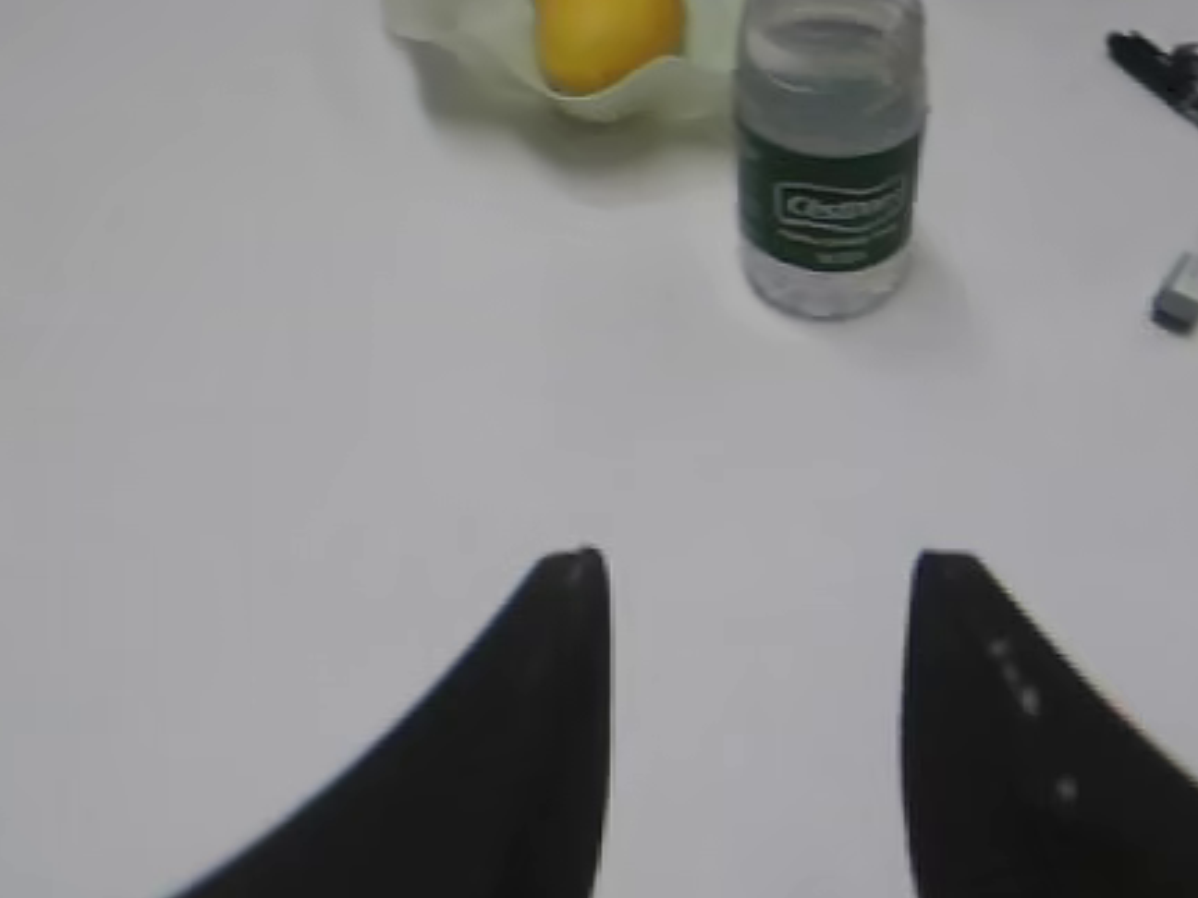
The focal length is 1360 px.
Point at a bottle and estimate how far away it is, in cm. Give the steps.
Pixel: (830, 73)
Edges: (739, 66), (922, 66)
Apparent size = 922 - 739 = 183 px
Real size ≈ 5.5 cm
Depth = focal length × real size / apparent size = 1360 × 5.5 / 183 = 40.9 cm
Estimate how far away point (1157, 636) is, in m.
0.388
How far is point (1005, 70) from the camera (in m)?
0.570
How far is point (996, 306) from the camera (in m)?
0.475
